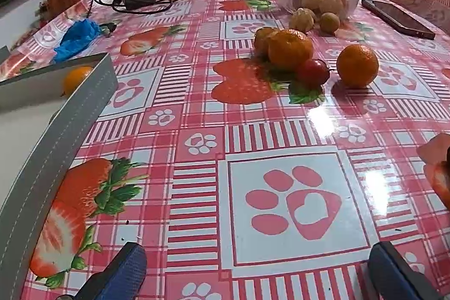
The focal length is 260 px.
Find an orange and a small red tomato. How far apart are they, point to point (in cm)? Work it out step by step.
Orange: pixel (357, 62), depth ≈ 17.9 cm
Small red tomato: pixel (311, 74), depth ≈ 18.4 cm
Offset across the image ≈ 3.7 cm
Depth offset = 18.4 − 17.9 = 0.5 cm
Distance = √(offset across the image² + depth offset²) = √(3.7² + 0.5²) = 3.7 cm
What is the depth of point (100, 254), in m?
0.110
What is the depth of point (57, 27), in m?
0.344
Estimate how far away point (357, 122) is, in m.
0.170
